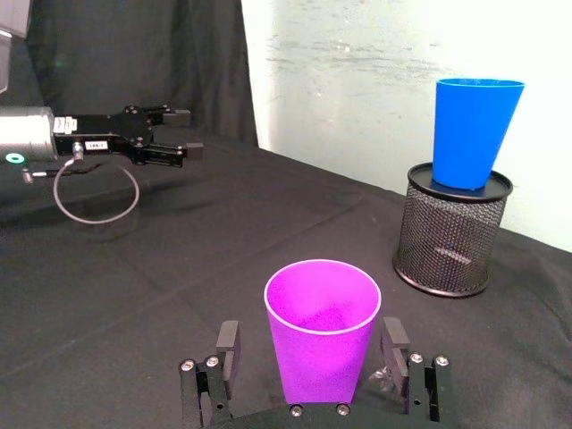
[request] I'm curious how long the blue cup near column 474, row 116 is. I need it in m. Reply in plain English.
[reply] Estimated 0.091 m.
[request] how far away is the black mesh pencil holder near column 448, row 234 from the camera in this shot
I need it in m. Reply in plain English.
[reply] 0.287 m from the camera.
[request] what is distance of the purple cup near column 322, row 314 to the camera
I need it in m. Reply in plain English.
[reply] Close to 0.230 m.
